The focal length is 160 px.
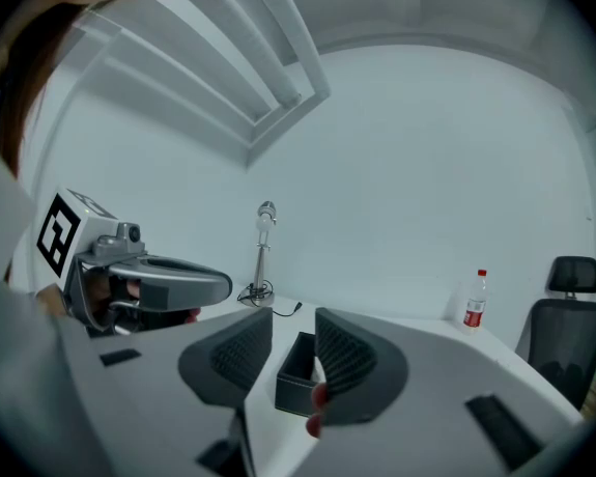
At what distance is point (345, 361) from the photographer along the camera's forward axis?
8.3 centimetres

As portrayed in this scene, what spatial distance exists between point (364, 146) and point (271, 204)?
1.683 ft

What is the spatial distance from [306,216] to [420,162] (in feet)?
1.828

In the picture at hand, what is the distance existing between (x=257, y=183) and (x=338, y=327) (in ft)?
2.901

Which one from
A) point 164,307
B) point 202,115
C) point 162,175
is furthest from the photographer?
point 202,115

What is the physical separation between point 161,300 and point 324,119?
942mm

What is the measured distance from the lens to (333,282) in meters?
0.662

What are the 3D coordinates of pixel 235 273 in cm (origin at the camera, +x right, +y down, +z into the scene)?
(-36.1, 20.6, 86.8)

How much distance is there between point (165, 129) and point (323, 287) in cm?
98.6

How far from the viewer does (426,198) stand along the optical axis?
0.518m

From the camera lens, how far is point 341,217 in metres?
0.659

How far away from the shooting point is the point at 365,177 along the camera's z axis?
2.035 feet

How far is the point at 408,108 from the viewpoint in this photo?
0.526 metres

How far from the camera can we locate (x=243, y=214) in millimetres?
885

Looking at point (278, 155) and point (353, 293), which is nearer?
point (353, 293)

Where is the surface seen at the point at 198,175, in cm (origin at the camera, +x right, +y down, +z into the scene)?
(-47.2, -29.6, 63.1)

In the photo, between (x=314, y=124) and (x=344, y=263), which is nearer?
(x=344, y=263)

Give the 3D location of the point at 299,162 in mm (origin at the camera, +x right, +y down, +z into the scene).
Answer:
(8, -390, 750)

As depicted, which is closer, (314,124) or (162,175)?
(162,175)

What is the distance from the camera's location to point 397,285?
557 millimetres

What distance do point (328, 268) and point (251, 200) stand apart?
563 mm

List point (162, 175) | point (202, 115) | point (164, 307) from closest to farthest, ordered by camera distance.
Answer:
1. point (164, 307)
2. point (162, 175)
3. point (202, 115)

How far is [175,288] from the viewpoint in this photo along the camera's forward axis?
0.100 metres
